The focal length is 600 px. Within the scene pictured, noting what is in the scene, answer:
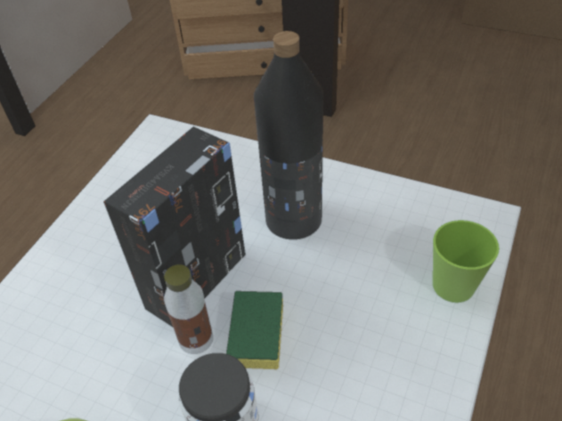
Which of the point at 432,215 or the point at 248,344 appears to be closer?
the point at 248,344

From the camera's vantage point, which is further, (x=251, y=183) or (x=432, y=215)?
(x=251, y=183)

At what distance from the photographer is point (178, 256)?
28.80 inches

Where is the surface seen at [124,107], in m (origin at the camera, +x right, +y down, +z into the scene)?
(-0.660, -0.435, 2.529)

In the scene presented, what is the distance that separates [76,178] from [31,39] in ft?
2.110

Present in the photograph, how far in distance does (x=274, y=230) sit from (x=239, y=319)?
0.578 feet

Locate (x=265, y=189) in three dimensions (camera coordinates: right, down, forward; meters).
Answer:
(-0.021, -0.030, 0.849)

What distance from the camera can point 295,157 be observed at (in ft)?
2.552

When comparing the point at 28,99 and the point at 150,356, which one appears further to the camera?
the point at 28,99

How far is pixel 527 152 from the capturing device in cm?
222.7

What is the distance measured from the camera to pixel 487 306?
31.69 inches

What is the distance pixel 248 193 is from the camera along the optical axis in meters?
0.970

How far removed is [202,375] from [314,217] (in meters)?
0.319

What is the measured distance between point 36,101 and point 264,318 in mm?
2125

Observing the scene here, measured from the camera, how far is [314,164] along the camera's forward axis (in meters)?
0.805

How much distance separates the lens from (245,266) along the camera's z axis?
869 mm

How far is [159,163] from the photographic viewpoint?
0.703 metres
